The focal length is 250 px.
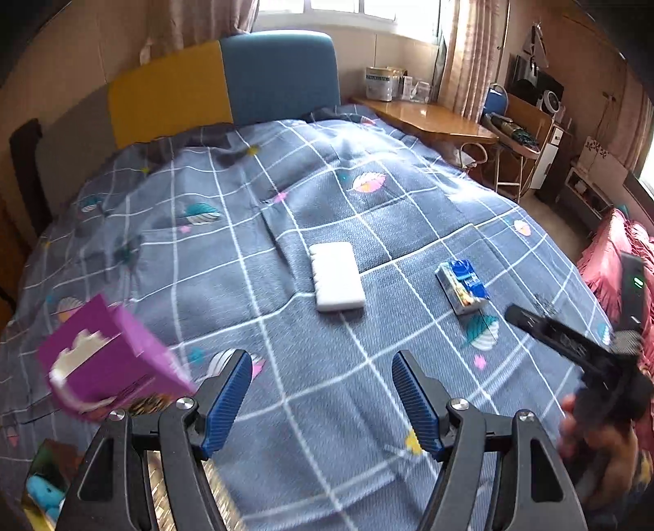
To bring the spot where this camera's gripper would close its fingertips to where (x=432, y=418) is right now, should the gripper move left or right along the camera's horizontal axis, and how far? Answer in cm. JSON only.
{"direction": "right", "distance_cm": 3.6}

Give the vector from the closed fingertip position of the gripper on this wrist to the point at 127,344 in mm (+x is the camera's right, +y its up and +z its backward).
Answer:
(-140, -8, -8)

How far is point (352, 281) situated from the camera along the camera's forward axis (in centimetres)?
31.1

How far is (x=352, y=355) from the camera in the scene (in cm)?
27.2

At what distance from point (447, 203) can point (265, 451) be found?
0.482 metres

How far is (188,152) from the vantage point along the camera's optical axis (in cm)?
51.1

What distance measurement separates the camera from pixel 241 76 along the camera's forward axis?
1.752ft

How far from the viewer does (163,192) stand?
419 millimetres

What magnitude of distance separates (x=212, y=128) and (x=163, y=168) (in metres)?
0.248

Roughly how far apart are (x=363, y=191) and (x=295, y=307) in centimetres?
25.0

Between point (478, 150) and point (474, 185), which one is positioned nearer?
point (474, 185)

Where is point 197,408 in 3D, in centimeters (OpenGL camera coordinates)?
(-4.2, -4.2, -7.0)

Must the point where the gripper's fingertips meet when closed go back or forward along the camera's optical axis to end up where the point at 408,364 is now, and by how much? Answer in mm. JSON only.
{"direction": "back", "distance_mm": 35}

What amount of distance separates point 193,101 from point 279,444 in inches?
33.09

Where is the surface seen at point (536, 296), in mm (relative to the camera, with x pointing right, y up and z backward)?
(372, -20, -316)

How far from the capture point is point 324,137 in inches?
19.17

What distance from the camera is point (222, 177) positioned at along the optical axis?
1.662ft

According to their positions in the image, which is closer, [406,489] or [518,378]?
[406,489]

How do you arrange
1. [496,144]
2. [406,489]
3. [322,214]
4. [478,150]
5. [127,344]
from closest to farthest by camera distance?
[127,344]
[406,489]
[322,214]
[478,150]
[496,144]

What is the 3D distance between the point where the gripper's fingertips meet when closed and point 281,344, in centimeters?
15.5

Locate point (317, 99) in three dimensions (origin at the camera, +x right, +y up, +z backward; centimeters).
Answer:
(-1.2, 62.6, -67.6)

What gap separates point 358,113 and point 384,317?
2.637 feet

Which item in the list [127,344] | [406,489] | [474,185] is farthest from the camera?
[474,185]

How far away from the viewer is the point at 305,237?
0.364m

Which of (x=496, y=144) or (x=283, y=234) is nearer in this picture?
(x=283, y=234)

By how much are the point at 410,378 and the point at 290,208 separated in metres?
0.343

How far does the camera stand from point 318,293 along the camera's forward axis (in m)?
0.300
